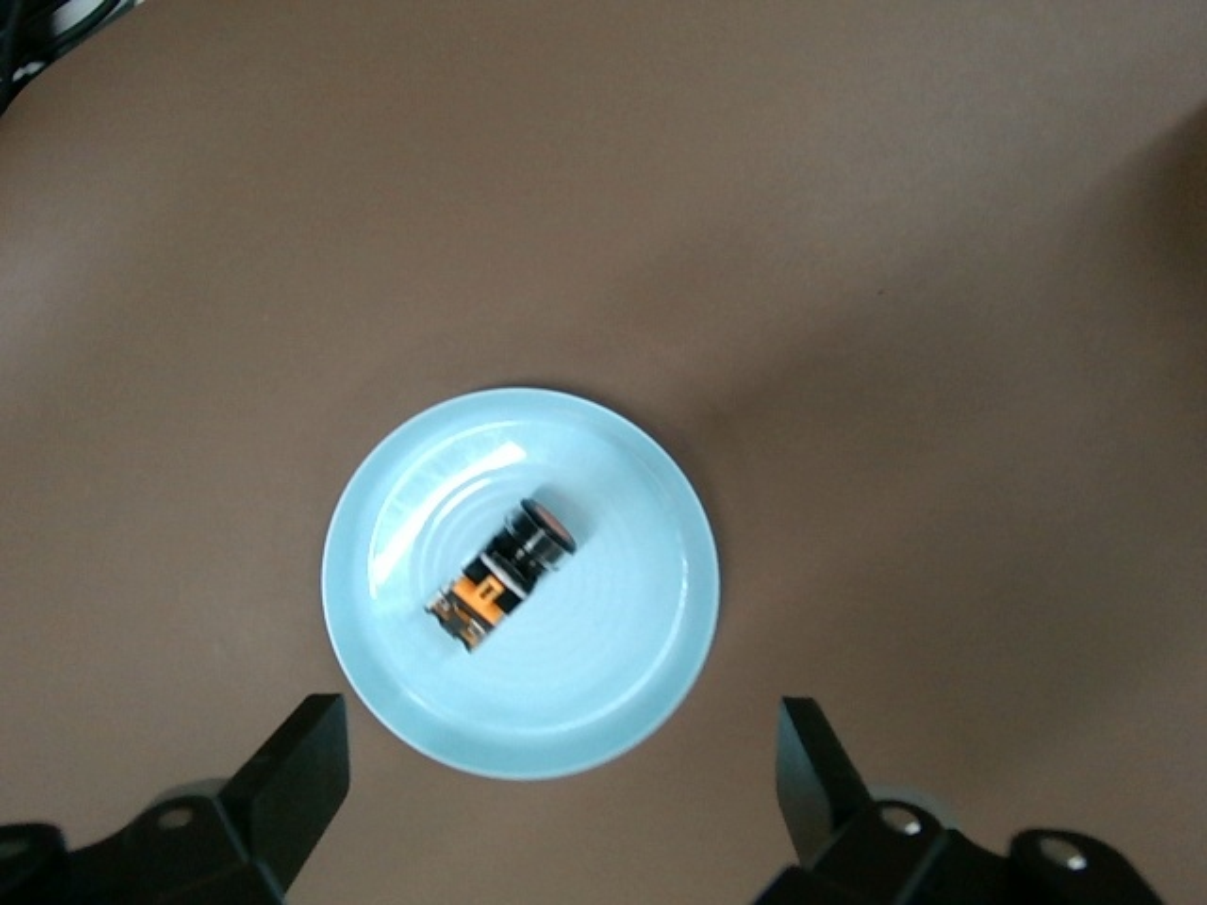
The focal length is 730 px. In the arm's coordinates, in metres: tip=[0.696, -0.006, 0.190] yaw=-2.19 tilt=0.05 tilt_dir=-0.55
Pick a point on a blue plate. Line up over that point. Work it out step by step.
Blue plate: pixel (596, 658)
Going straight down, the gripper lands at: (590, 572)
Gap right in the image ~ 0.003 m
Gap up in the image ~ -0.043 m
Image right, in the arm's axes = (cos(yaw), sin(yaw)) = (cos(-2.19), sin(-2.19)) = (-0.580, -0.814)
Image up, in the arm's axes = (-sin(yaw), cos(yaw)) = (0.814, -0.580)
Move = gap right * image right + gap up * image up = 0.003 * (-0.580, -0.814) + (-0.043) * (0.814, -0.580) = (-0.037, 0.022) m
New position = tip + move = (0.696, -0.006) + (-0.037, 0.022) = (0.659, 0.016) m
Distance to move = sqrt((-0.037)**2 + 0.022**2) = 0.043 m
Lined up before moving (within 0.02 m)? 0.043 >= 0.02, so no
